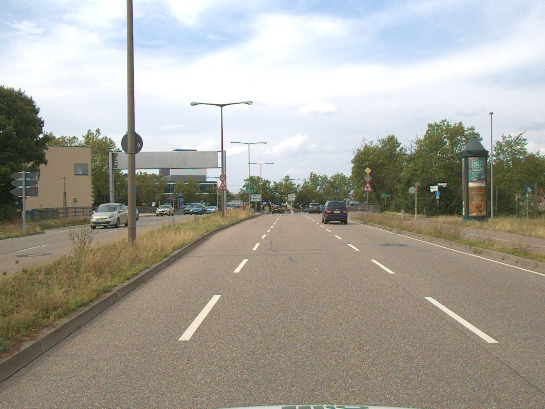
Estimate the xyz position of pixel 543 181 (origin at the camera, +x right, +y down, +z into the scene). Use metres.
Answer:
(29.69, -2.44, 59.16)

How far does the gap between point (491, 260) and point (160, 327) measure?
11058mm

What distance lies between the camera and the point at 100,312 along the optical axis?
761 centimetres

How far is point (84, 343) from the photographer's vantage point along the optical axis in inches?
237

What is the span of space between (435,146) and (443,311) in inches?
2195

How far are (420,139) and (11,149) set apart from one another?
1741 inches

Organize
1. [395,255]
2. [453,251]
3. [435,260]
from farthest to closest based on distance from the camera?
1. [453,251]
2. [395,255]
3. [435,260]

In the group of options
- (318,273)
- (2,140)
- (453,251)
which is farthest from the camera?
(2,140)

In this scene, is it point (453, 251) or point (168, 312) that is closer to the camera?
point (168, 312)

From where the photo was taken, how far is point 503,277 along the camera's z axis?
11478 millimetres

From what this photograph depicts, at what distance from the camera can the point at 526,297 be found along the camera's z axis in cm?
904

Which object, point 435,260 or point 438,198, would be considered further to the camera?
point 438,198

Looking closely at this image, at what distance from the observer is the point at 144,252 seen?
12.8 metres

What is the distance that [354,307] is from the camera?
8107 mm

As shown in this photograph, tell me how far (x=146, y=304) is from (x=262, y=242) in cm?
1319

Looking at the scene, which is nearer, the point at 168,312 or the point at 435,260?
the point at 168,312

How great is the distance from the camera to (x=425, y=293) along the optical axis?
367 inches

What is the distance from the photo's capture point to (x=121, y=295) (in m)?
8.69

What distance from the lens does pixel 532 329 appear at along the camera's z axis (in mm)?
6752

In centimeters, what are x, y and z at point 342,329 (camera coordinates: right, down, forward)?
(87, 147, 679)

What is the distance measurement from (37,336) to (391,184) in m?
68.4

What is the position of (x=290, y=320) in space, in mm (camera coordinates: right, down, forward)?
(243, 1461, 7255)

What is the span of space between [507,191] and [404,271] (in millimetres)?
53418
